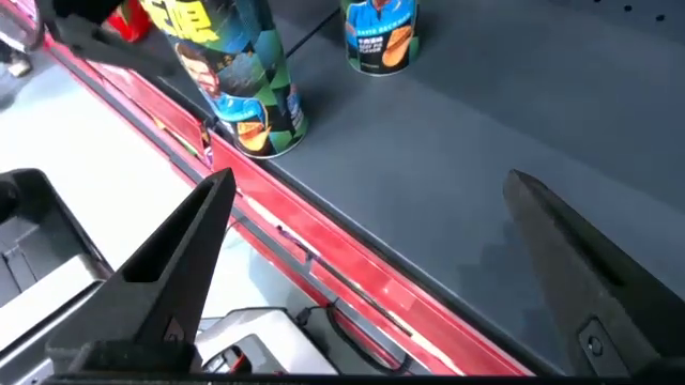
Could you tell me how far apart the surface at <181, 114> and the surface at <538, 312> really are?
About 13.0 in.
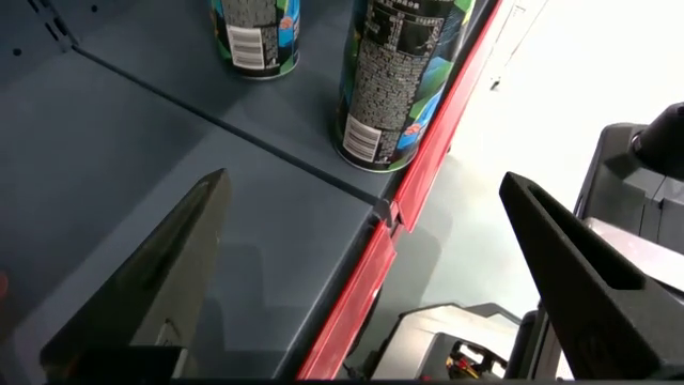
Could you tell me how far apart the surface at <185, 159> and the surface at <25, 347> really are?
About 5.3 in.
